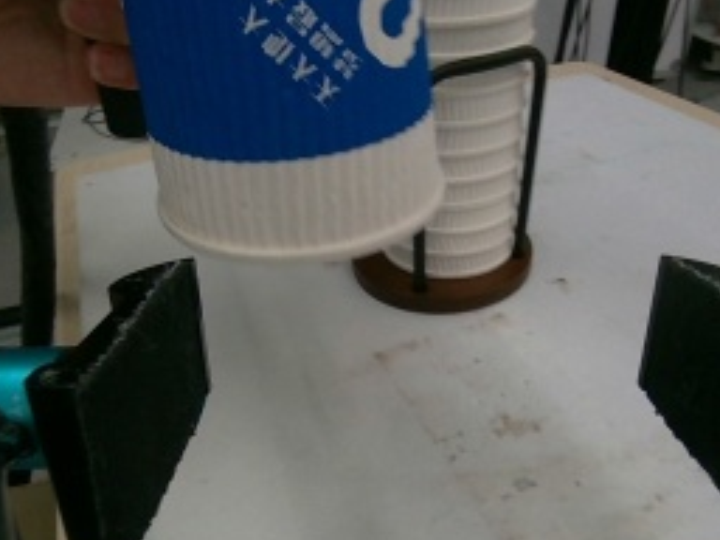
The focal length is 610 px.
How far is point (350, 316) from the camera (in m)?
0.336
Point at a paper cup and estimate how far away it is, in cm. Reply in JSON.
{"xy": [282, 74], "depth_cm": 11.7}
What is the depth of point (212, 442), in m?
0.270
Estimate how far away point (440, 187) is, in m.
0.152
